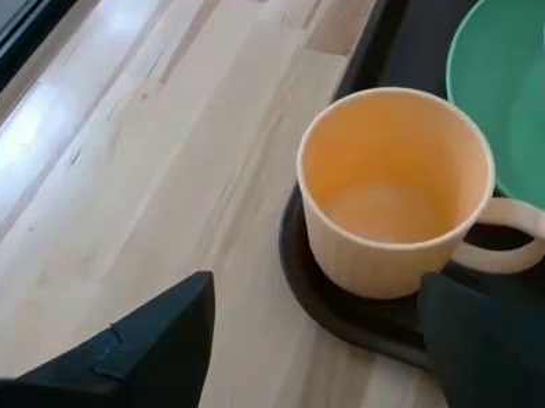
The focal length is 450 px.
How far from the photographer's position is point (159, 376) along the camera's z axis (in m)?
0.071

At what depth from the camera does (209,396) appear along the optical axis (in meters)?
0.249

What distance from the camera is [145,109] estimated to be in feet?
1.185

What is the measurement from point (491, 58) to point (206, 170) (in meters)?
0.219

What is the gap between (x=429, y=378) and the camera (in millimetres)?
238

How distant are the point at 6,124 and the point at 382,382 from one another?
35.1cm

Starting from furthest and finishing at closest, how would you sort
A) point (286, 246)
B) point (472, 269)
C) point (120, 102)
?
point (120, 102)
point (286, 246)
point (472, 269)

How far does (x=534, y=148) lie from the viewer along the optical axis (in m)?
0.283

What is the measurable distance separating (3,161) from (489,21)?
0.379 meters

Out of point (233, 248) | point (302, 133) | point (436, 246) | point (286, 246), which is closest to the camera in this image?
point (436, 246)

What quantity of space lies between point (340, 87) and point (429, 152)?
111mm

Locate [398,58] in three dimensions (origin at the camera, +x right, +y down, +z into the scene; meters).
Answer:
(0.098, -0.113, 0.349)

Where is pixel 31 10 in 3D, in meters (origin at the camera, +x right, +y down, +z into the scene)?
(-0.219, -0.176, 0.414)

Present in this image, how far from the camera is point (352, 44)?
0.365 m

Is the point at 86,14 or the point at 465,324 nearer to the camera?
the point at 465,324

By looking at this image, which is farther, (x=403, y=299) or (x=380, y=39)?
(x=380, y=39)

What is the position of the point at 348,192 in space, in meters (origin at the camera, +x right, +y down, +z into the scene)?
(0.044, -0.007, 0.260)

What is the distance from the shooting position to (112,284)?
291mm

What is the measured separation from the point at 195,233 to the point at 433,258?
0.162 meters

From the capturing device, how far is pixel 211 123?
0.345m

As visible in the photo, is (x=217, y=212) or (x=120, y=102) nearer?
(x=217, y=212)

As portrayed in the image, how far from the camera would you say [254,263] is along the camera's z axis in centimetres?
28.4

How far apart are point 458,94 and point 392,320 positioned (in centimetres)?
14.9
